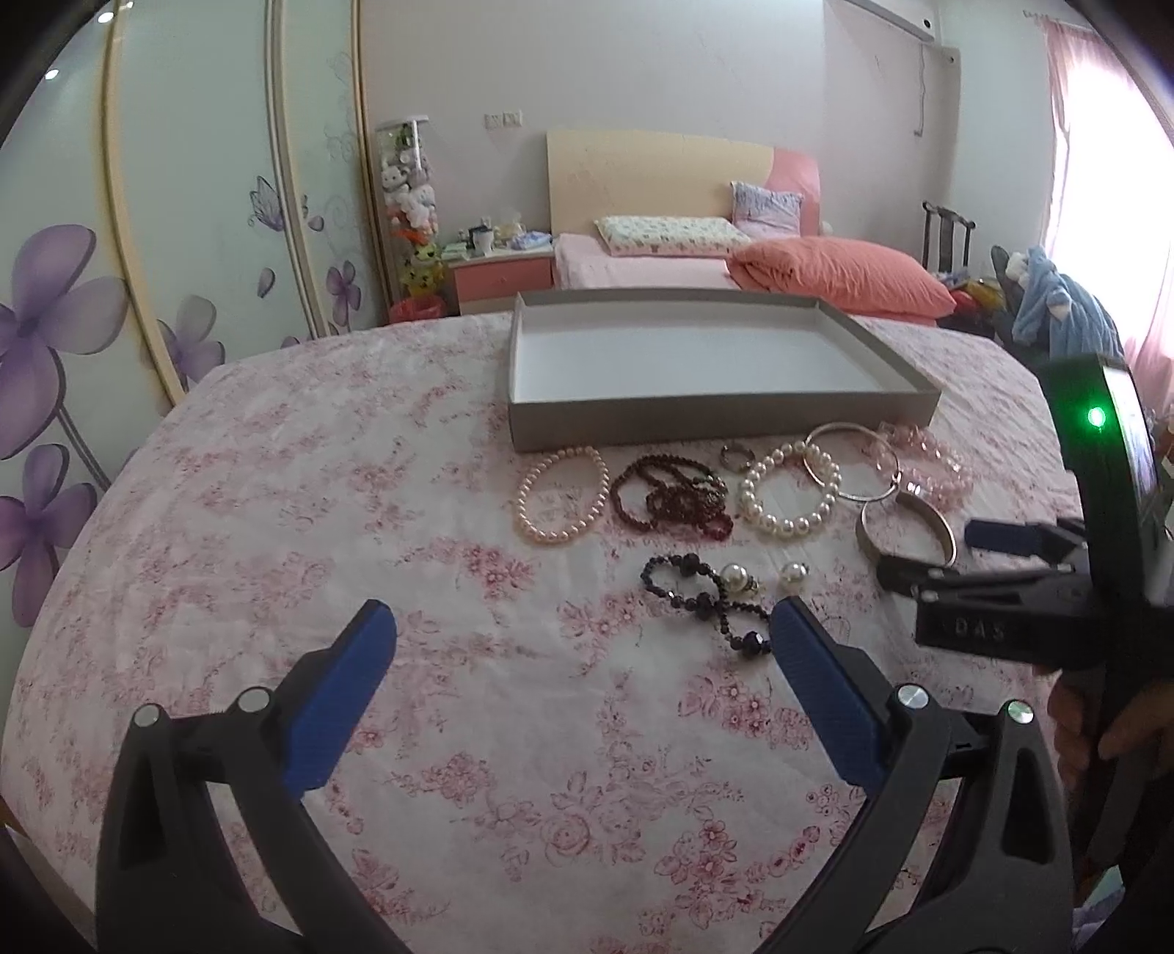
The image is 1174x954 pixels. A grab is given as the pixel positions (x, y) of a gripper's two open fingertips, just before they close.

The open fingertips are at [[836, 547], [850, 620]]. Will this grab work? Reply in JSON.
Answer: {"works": false, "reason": "misses"}

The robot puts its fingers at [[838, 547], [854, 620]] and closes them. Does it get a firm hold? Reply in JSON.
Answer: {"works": false, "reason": "misses"}

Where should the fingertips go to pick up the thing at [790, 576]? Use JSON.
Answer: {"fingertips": [[784, 555], [802, 604]]}

